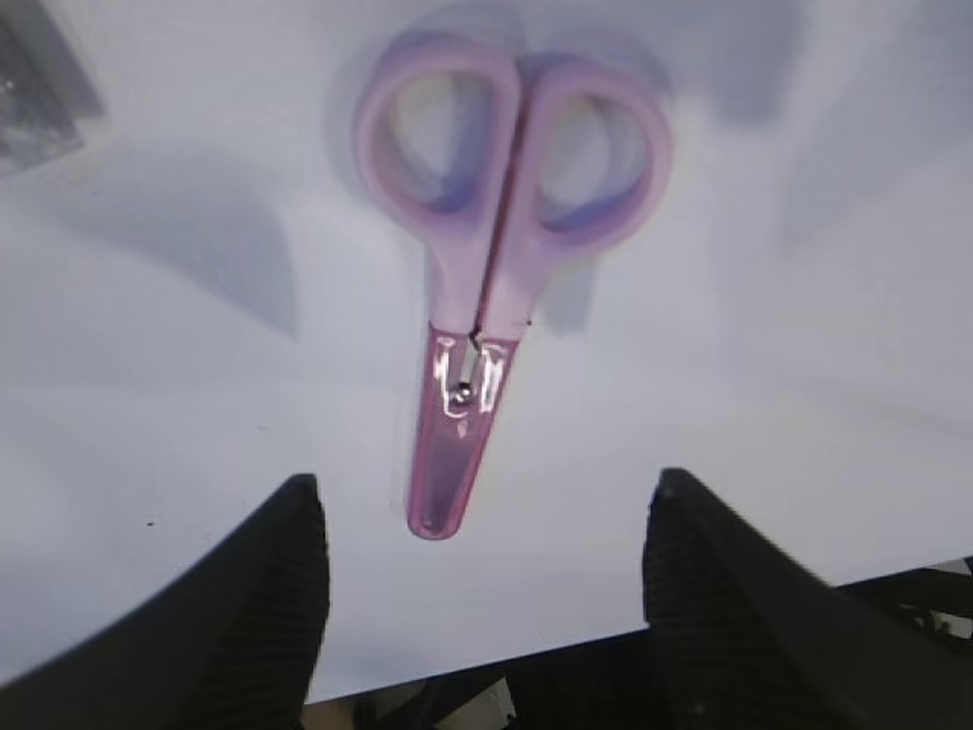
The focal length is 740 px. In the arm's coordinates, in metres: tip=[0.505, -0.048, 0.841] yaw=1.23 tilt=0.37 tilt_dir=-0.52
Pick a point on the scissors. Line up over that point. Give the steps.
Scissors: pixel (494, 251)
Spot straight below the gripper: (492, 333)
Offset right in the picture ≈ 0.000 m
Offset up in the picture ≈ 0.017 m
Picture right, in the arm's axes = (cos(yaw), sin(yaw)) = (cos(1.23), sin(1.23)) = (0.334, 0.942)
Picture up, in the arm's axes = (-sin(yaw), cos(yaw)) = (-0.942, 0.334)
Move = offset right · picture right + offset up · picture up = 0.000 · (0.334, 0.942) + 0.017 · (-0.942, 0.334) = (-0.016, 0.006) m
Goal = tip + move = (0.505, -0.048) + (-0.016, 0.006) = (0.489, -0.042) m
Length of the move = √((-0.016)² + 0.006²) = 0.017 m
Already lined up (within 0.02 m)? 0.017 < 0.02, so yes
